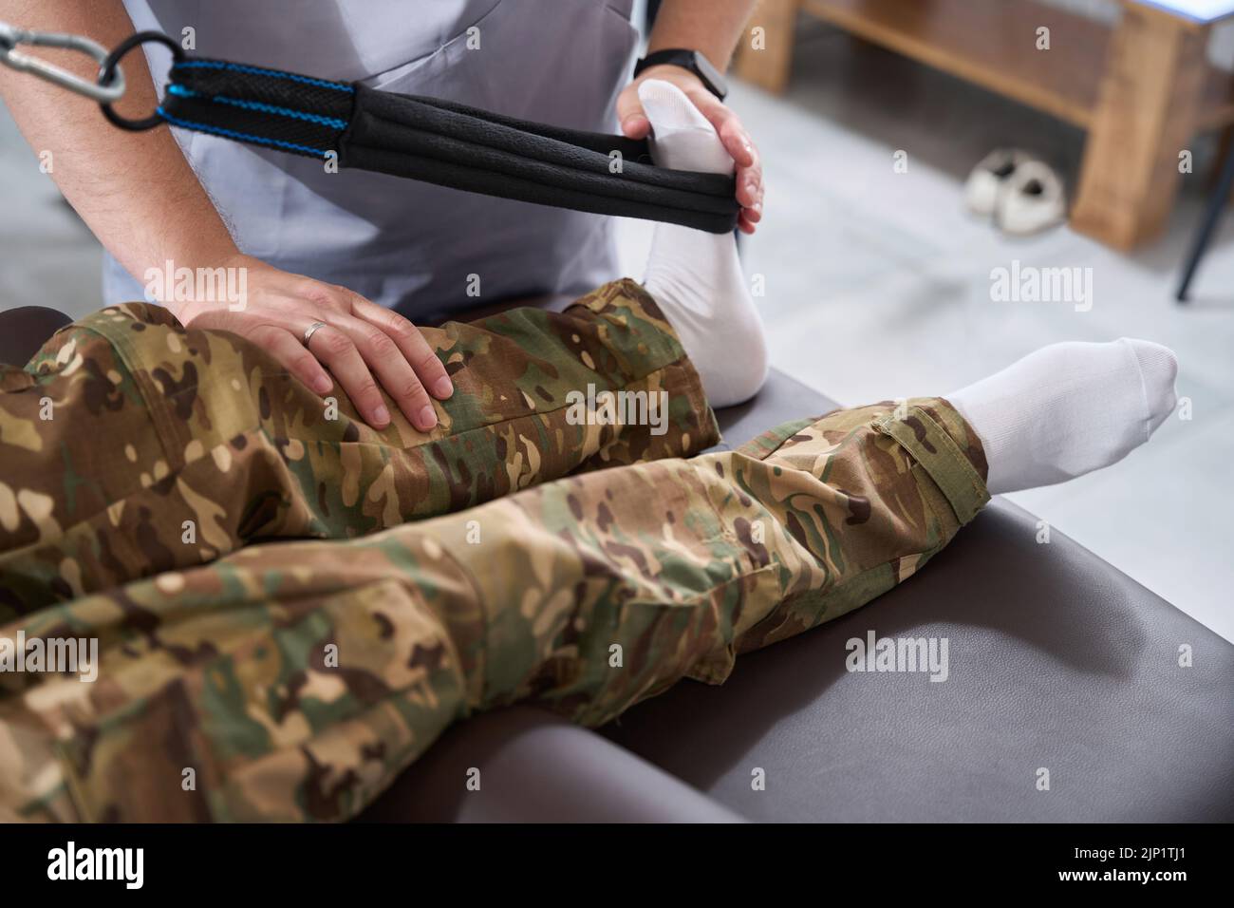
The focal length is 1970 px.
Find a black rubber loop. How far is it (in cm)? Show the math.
Position in the image: (112, 68)
Endpoints: (120, 127), (147, 32)
Size in the image = √((147 - 120)² + (127 - 32)²) = 99 px
True size ≈ 6.1 cm
Distance = focal length × true size / size in the image = 1970 × 6.1 / 99 = 121.4 cm
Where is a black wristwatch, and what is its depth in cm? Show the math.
Position in the image: (689, 65)
Endpoints: (646, 54), (727, 83)
Size in the image = √((727 - 646)² + (83 - 54)²) = 86 px
True size ≈ 7.2 cm
Distance = focal length × true size / size in the image = 1970 × 7.2 / 86 = 164.9 cm
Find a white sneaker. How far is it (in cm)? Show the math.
Position in the image: (1031, 200)
Endpoints: (1006, 231), (1054, 171)
Size in the image = √((1054 - 1006)² + (231 - 171)²) = 77 px
True size ≈ 9.9 cm
Distance = focal length × true size / size in the image = 1970 × 9.9 / 77 = 253.3 cm
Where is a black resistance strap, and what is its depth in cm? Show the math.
Position in the image: (444, 142)
Endpoints: (168, 87), (736, 206)
Size in the image = √((736 - 168)² + (206 - 87)²) = 580 px
True size ≈ 40.6 cm
Distance = focal length × true size / size in the image = 1970 × 40.6 / 580 = 137.9 cm
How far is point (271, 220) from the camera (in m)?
1.61
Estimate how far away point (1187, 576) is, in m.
1.97
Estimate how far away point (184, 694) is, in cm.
113.3
